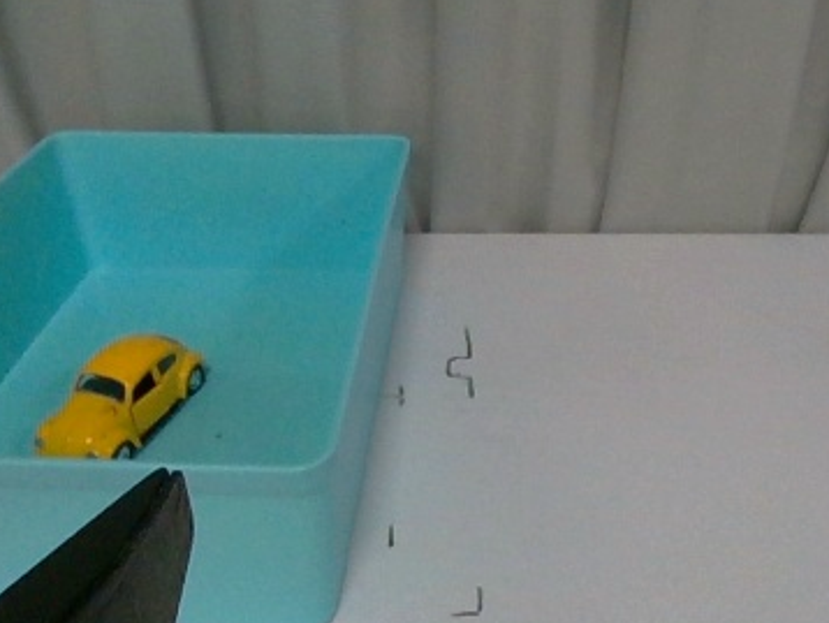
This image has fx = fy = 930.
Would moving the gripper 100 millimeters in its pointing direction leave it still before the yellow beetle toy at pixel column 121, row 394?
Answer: yes
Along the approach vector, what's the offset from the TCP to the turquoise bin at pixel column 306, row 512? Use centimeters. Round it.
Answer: 17
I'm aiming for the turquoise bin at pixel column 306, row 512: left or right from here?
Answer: left
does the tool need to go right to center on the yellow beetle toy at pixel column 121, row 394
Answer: no
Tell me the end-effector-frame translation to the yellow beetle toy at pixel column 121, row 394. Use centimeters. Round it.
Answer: left by 17; down by 20; forward by 28
